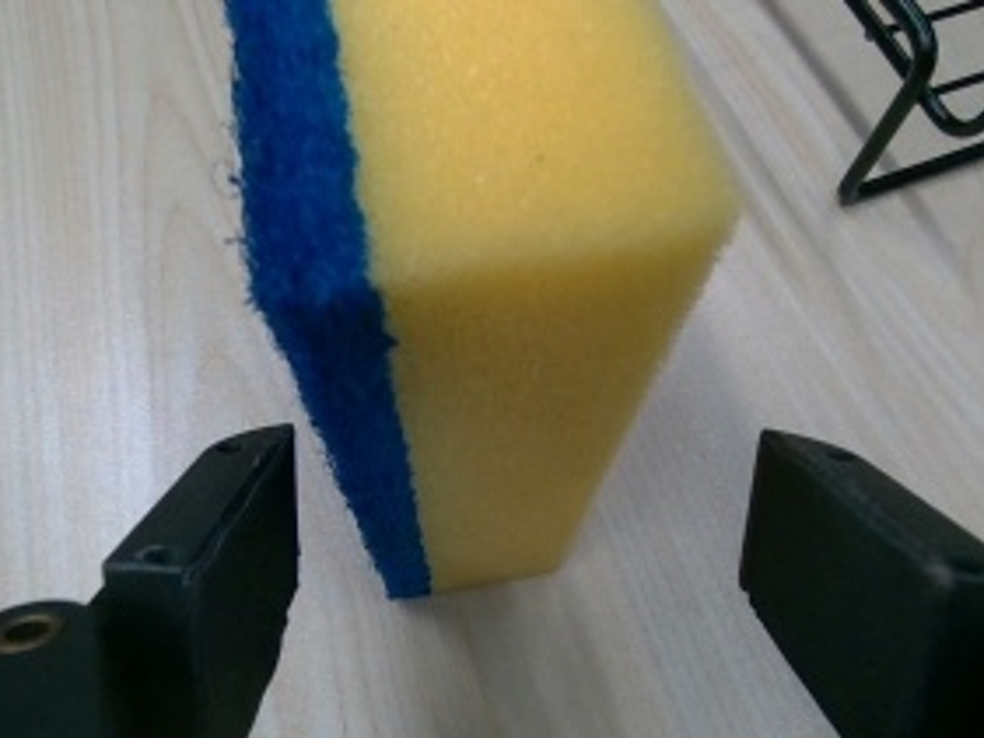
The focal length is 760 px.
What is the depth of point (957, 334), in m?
0.168
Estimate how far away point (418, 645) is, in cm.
14.8
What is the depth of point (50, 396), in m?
0.172
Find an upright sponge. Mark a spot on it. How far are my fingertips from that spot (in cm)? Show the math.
Where the fingertips would meet: pixel (507, 463), depth ≈ 11.2 cm
Upright sponge: pixel (495, 264), depth ≈ 5.2 cm
Ahead = object depth - fingertip depth = 5.2 - 11.2 = -6.0 cm
Right of the fingertips ≈ -0.6 cm
Down from the fingertips ≈ -1.7 cm
Total distance = sqrt(ahead^2 + right^2 + down^2) = sqrt((-6.0)^2 + (-0.6)^2 + (-1.7)^2) = 6.3 cm
